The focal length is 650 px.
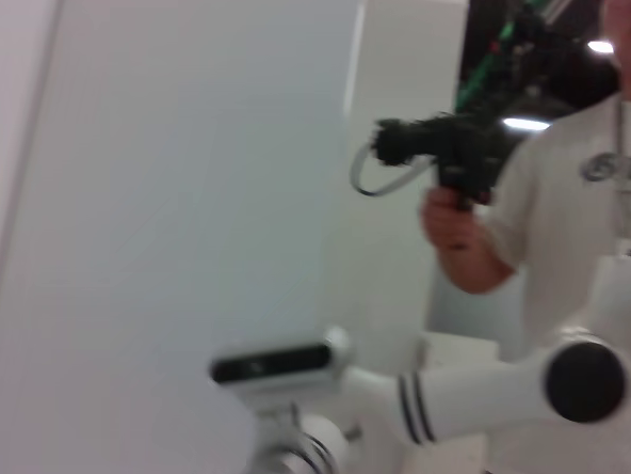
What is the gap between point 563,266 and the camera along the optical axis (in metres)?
0.97

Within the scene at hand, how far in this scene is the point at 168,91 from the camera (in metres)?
0.81

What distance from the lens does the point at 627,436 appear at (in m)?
0.84

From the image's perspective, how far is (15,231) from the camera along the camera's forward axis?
79.7 centimetres

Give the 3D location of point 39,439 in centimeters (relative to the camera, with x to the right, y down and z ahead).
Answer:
(-33.2, 24.4, 78.3)

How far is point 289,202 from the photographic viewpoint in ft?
2.65

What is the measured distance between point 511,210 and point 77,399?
0.72 metres

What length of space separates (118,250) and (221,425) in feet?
0.81

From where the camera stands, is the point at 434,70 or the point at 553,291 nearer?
the point at 553,291

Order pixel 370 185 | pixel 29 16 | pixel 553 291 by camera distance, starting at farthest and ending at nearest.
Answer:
pixel 370 185, pixel 553 291, pixel 29 16

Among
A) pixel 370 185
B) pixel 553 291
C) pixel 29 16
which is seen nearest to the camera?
pixel 29 16

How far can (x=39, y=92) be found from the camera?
2.625 ft

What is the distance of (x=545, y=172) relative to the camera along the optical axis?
1050mm

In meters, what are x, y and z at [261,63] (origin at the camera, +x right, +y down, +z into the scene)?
(-0.067, -0.217, 0.816)

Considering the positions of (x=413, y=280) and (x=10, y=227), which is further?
(x=413, y=280)

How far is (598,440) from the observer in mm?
853

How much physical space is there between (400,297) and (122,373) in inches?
47.78

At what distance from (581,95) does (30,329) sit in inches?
37.56

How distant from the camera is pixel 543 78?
118.0cm

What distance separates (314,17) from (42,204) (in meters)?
0.41

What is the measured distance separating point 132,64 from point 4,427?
1.538ft

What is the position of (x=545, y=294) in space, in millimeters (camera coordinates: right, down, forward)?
(352, 88, 1005)
